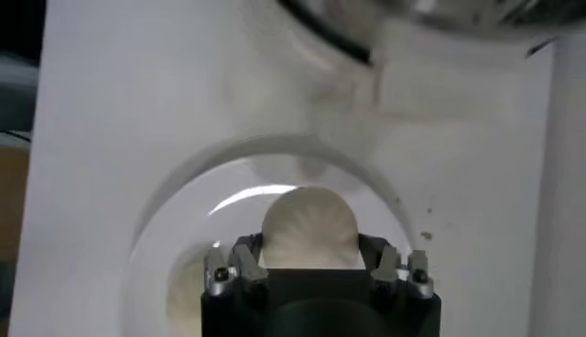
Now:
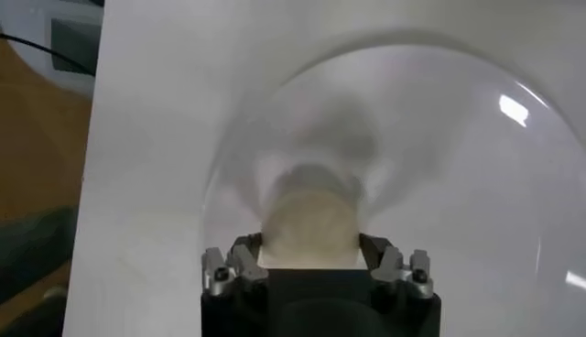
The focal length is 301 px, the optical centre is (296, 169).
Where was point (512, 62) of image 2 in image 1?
[354, 152]
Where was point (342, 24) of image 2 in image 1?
[229, 131]
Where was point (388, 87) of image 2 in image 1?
[262, 180]
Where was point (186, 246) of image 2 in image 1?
[113, 311]
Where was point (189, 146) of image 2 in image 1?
[112, 231]
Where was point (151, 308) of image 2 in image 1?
out of view
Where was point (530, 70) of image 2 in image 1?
[367, 157]
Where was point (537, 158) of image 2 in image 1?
[373, 222]
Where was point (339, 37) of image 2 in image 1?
[227, 140]
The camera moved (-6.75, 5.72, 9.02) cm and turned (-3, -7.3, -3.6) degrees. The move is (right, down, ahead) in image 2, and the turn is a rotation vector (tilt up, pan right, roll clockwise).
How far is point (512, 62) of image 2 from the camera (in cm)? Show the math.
Same point in image 1: (354, 152)
Lens distortion: small
Without the rotation = (354, 152) rotated by (3, 7.3, 3.6) degrees = (397, 140)
Shift in x = 397 - 512 = -115 px
Pixels from centre = 397 - 296 = 101 px
Depth = (focal length · move right - pixels from centre · move ahead) / shift = (301 · (-6.75) - 101 · 9.02) / (-115) = (-2031.75 - 911.02) / (-115) = -2942.77 / (-115) = 25.6 cm
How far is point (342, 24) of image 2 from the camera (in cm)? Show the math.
Same point in image 1: (229, 131)
Lens distortion: small
Without the rotation = (229, 131) rotated by (3, 7.3, 3.6) degrees = (271, 113)
Shift in y = 113 - 24 = 89 px
Pixels from centre = 113 - 169 = -56 px
Depth = (focal length · move down - pixels from centre · move ahead) / shift = (301 · 5.72 - (-56) · 9.02) / 89 = (1721.72 - (-505.12)) / 89 = 2226.84 / 89 = 25.0 cm
